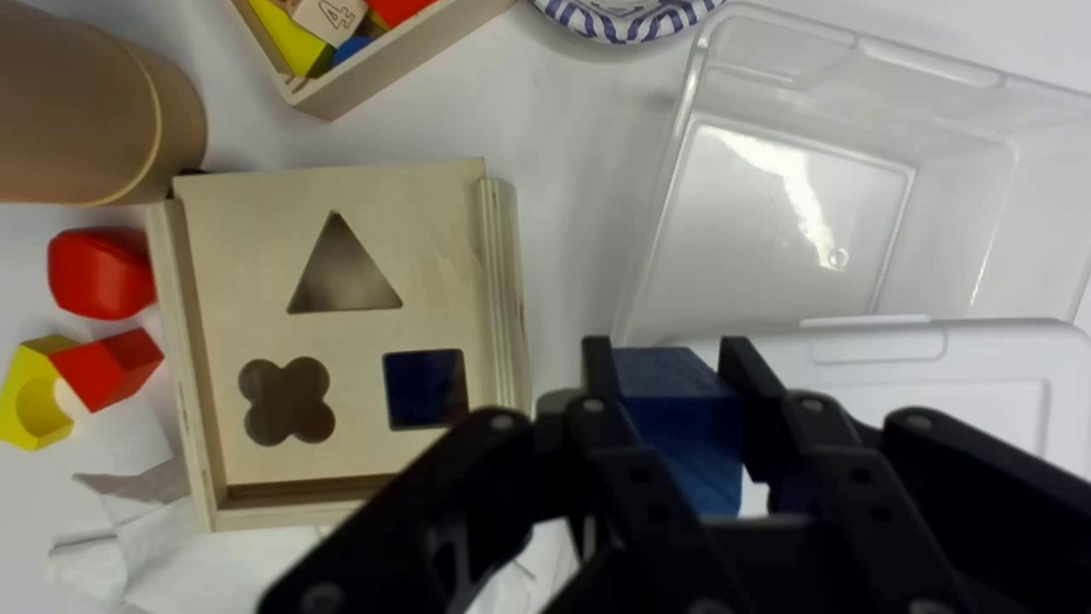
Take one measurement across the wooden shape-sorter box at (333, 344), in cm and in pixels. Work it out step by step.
Physical size ≈ 14.5 cm
Endpoints: (167, 358), (525, 329)
Apparent size = sqrt((525 - 167)^2 + (358 - 329)^2) = 359 px
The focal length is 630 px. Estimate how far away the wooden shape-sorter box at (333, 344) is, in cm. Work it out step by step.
Depth = focal length * physical size / apparent size = 630 * 14.5 / 359 = 25.4 cm
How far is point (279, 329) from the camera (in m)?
0.263
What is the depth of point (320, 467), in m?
0.274
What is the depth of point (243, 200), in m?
0.253
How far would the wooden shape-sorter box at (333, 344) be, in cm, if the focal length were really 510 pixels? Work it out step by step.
Depth = focal length * physical size / apparent size = 510 * 14.5 / 359 = 20.6 cm
